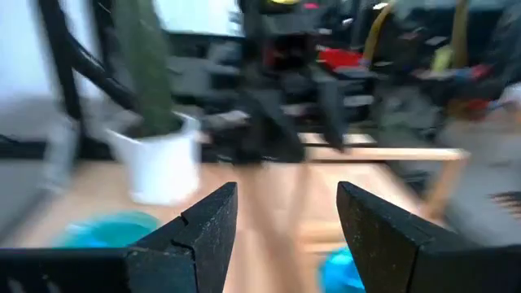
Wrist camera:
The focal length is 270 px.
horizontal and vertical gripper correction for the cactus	left by 0.190 metres; up by 0.056 metres
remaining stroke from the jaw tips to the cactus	0.317 metres
